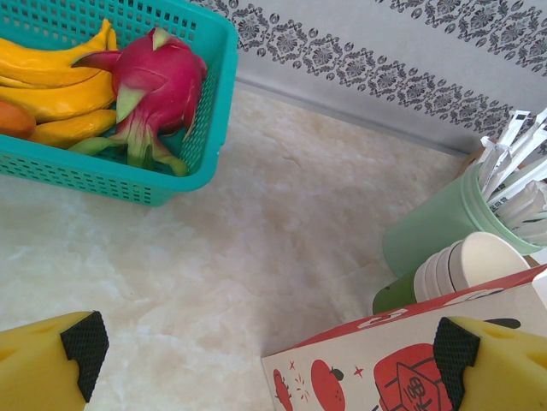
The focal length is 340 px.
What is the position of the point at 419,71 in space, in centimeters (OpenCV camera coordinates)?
(24.4, -22.0, 53.7)

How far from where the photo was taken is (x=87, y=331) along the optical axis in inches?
3.41

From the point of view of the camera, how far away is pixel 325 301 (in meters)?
0.392

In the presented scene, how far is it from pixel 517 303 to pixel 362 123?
0.524 metres

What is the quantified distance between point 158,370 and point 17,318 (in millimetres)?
126

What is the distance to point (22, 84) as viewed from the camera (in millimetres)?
343

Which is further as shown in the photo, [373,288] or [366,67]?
[366,67]

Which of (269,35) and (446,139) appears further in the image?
(446,139)

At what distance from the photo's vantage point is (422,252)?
1.322 ft

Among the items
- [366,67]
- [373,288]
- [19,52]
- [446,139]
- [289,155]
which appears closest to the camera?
[19,52]

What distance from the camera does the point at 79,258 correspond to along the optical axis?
32.1 centimetres

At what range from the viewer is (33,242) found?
0.313 meters

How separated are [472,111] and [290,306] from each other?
506 millimetres

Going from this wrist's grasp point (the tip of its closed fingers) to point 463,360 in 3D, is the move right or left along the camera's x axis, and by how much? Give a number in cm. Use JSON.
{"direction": "right", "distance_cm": 4.8}

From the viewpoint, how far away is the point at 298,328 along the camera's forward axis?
36.4 cm

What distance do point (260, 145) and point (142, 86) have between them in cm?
18.7

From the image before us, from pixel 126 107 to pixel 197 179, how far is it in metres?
0.104

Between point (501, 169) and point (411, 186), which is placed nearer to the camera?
point (501, 169)

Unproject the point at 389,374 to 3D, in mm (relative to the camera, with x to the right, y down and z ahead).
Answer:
(66, 91, 182)

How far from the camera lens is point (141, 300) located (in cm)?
32.3

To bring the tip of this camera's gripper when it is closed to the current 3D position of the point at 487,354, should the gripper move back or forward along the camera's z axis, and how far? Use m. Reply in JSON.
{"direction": "back", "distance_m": 0.020}

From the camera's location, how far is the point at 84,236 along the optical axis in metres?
0.332

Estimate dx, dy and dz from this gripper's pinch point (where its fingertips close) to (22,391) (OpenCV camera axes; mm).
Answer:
(-49, 2, -28)

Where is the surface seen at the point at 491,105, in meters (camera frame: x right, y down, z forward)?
(0.401, -0.183, 0.594)

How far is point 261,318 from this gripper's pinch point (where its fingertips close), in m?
0.274

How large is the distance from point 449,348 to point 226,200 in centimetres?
34.0

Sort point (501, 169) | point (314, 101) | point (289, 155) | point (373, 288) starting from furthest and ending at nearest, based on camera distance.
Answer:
point (314, 101), point (289, 155), point (373, 288), point (501, 169)
